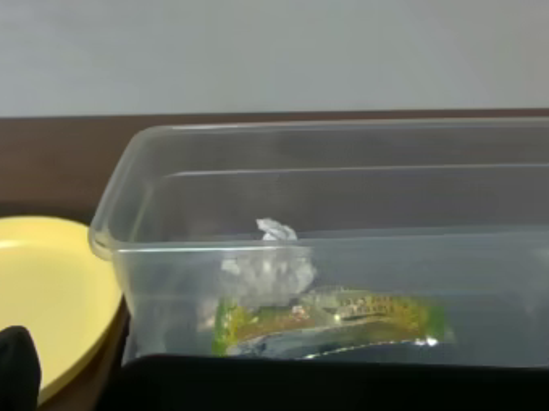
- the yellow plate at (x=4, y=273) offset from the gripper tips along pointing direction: 235 mm
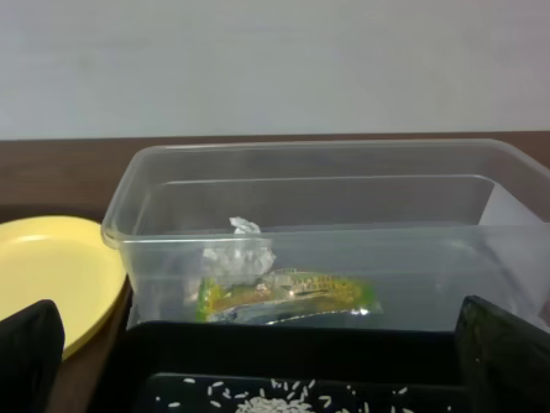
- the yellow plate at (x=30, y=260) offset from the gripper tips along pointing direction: 233 mm
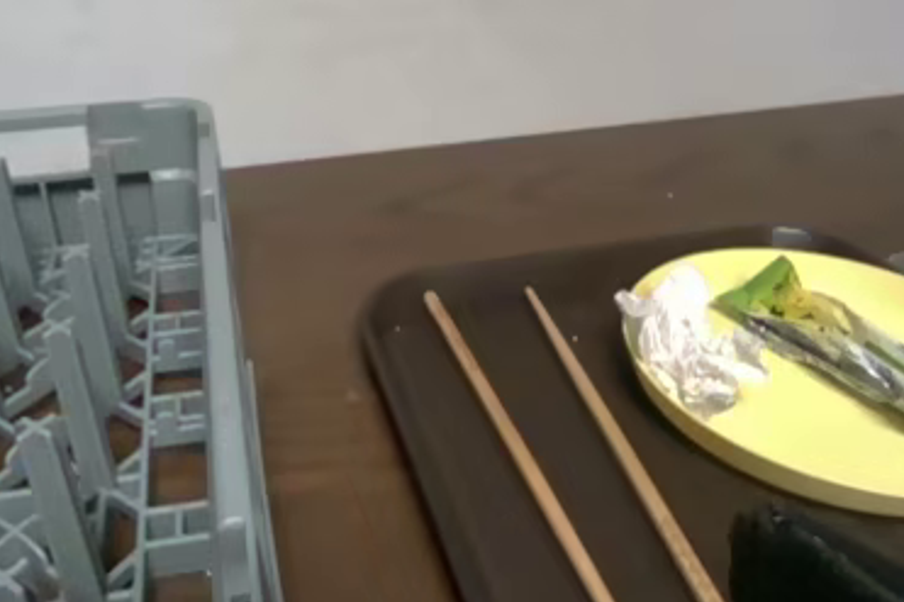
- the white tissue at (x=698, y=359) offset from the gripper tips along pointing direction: 254 mm
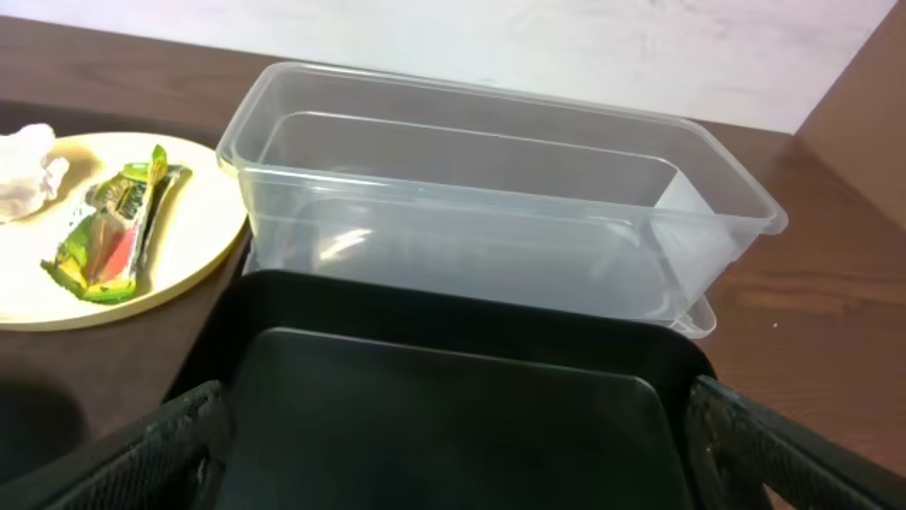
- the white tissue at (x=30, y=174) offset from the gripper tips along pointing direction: 225 mm
